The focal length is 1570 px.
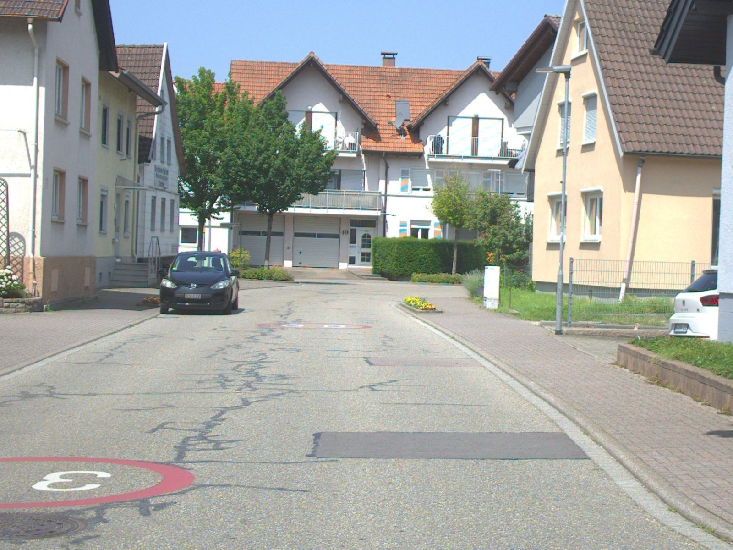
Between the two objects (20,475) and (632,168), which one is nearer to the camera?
(20,475)

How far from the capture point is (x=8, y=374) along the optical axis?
1865cm

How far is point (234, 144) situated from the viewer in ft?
218

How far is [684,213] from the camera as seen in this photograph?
41.6 meters

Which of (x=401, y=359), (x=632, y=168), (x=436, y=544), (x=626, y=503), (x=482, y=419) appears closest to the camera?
(x=436, y=544)

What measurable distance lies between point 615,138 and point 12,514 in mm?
35631

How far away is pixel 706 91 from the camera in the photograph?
4302 centimetres

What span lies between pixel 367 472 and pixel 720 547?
3.22 m

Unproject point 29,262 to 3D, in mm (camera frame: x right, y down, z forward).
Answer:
(-7304, -258, 34046)

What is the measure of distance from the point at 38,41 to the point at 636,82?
54.8ft

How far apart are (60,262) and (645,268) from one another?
15691 mm

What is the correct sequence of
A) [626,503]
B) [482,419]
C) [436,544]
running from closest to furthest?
[436,544] → [626,503] → [482,419]

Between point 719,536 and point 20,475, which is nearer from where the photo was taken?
point 719,536

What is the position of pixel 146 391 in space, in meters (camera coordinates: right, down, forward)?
(-2.38, 1.24, 16.95)

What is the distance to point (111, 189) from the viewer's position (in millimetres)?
47016

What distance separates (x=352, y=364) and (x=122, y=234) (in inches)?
1168

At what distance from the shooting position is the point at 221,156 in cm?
6600

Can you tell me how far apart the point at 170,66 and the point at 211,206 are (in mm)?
9701

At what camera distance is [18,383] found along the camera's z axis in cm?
1773

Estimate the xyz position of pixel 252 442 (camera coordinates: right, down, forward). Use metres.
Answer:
(-0.90, 1.32, 12.44)

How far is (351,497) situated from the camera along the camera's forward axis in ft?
32.3

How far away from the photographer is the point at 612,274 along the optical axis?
4308 centimetres

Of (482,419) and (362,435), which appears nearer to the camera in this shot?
(362,435)
